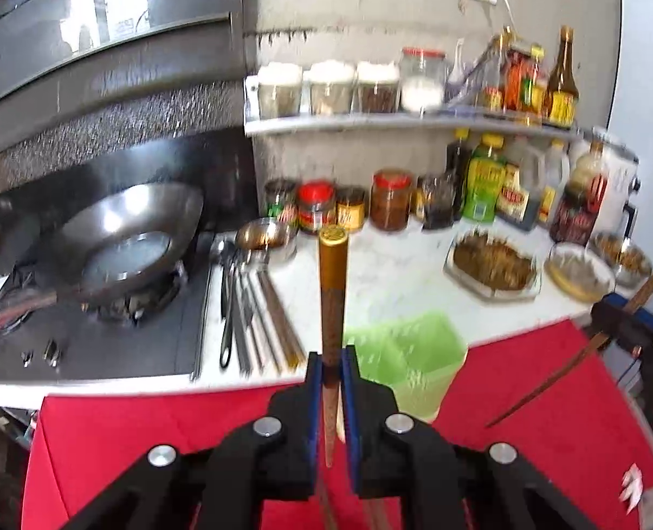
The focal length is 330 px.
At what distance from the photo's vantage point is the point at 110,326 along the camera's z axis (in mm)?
529

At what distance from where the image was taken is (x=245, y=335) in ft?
1.752

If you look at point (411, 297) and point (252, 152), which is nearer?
point (411, 297)

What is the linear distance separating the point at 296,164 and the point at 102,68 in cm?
48.9

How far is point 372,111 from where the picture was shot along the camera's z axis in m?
0.577

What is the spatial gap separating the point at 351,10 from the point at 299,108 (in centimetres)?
25.0

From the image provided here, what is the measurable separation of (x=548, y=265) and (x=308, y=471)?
0.801m

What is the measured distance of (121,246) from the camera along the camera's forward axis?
2.048ft

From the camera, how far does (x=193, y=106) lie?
1.957ft

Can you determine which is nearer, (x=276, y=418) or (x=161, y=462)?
(x=161, y=462)

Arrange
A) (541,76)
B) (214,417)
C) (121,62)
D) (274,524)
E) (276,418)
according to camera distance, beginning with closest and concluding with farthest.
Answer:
(276,418), (274,524), (214,417), (121,62), (541,76)

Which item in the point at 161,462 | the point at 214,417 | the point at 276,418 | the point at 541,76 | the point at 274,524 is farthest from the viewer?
the point at 541,76

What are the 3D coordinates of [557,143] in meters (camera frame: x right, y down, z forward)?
(0.615, -0.333, 0.694)

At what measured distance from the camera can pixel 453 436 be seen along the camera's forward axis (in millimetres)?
381

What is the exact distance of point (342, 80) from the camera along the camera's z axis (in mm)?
528

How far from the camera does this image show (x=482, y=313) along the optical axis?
561 millimetres

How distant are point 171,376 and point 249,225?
365mm

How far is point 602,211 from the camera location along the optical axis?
2.173 feet

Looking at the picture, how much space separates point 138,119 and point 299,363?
594 mm

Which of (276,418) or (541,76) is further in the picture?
(541,76)

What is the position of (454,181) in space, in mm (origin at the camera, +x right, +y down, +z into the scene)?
(311, -206, 752)

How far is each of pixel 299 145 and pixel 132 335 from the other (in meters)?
0.517

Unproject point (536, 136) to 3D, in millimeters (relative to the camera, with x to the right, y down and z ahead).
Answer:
(548, -345, 702)
